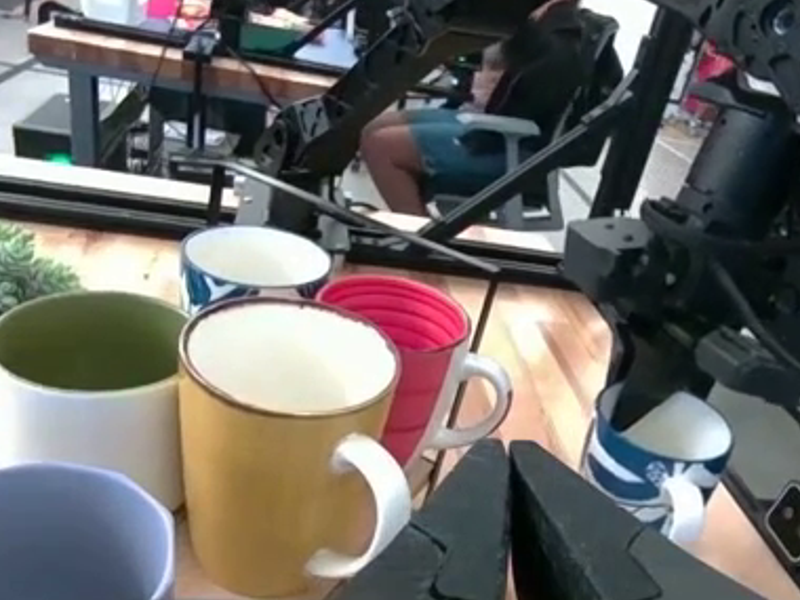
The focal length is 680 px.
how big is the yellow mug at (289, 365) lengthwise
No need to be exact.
14cm

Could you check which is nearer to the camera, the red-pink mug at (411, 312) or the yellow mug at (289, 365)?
The yellow mug

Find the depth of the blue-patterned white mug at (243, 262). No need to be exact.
40cm

